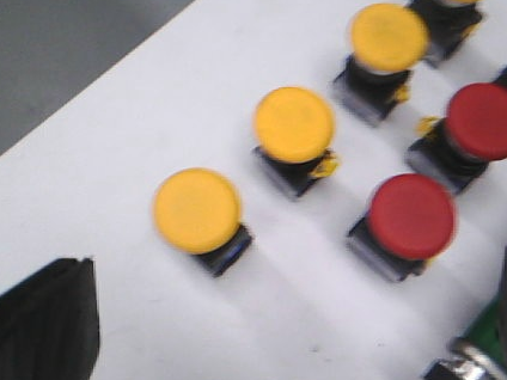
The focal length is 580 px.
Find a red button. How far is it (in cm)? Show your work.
Location: (410, 218)
Opposite edges: (380, 185), (443, 248)
Size in pixels = √((443 - 380)² + (248 - 185)²) = 89 px
True size ≈ 3.7 cm
Depth = focal length × true size / size in pixels = 580 × 3.7 / 89 = 24.1 cm
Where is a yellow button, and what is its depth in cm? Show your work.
Location: (197, 208)
Opposite edges: (159, 230), (236, 191)
Size in pixels = √((236 - 159)² + (230 - 191)²) = 86 px
True size ≈ 3.6 cm
Depth = focal length × true size / size in pixels = 580 × 3.6 / 86 = 24.3 cm
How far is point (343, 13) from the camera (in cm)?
37.1
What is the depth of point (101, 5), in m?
1.21
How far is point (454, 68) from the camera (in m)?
0.36
